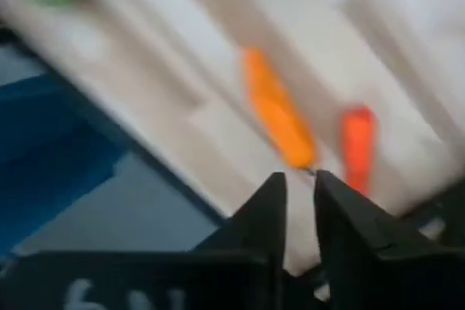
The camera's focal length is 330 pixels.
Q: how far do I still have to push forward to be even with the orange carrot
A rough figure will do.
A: about 18 centimeters
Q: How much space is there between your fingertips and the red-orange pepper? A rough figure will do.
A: about 22 centimeters
